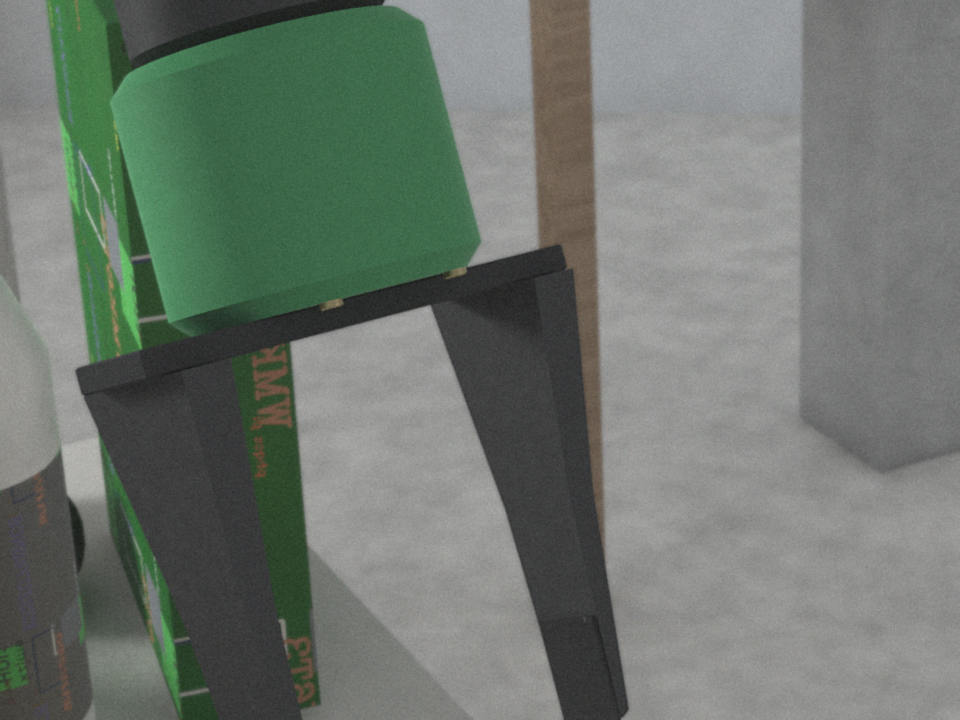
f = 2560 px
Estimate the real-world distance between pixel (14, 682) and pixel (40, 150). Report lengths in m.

3.02

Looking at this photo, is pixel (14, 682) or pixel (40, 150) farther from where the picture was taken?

pixel (40, 150)

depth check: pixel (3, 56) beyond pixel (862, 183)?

yes

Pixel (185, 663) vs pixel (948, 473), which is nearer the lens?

pixel (185, 663)

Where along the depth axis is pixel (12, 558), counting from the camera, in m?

0.93

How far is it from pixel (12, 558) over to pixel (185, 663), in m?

0.12

